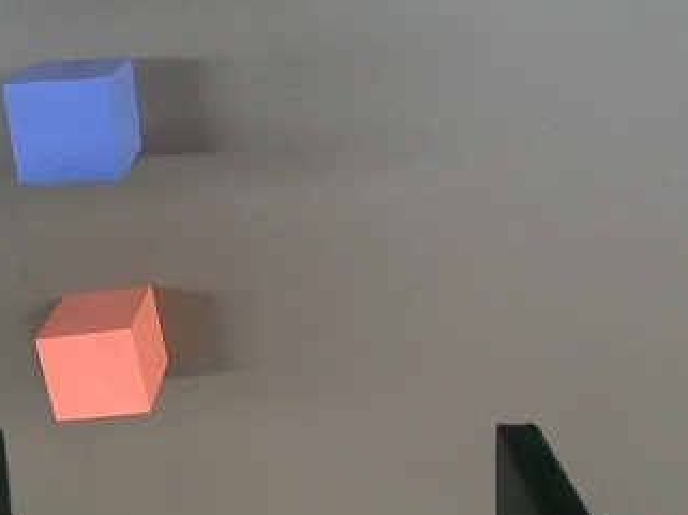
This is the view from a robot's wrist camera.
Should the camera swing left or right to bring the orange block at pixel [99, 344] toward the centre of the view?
left

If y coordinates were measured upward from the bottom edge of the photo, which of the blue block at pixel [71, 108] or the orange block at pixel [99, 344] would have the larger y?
the blue block

